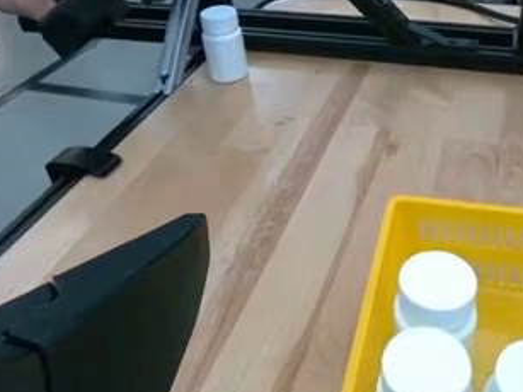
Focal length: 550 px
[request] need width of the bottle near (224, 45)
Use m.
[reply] 0.041 metres
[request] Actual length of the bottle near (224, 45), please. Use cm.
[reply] 7.8 centimetres
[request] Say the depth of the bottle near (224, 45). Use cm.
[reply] 55.0 centimetres
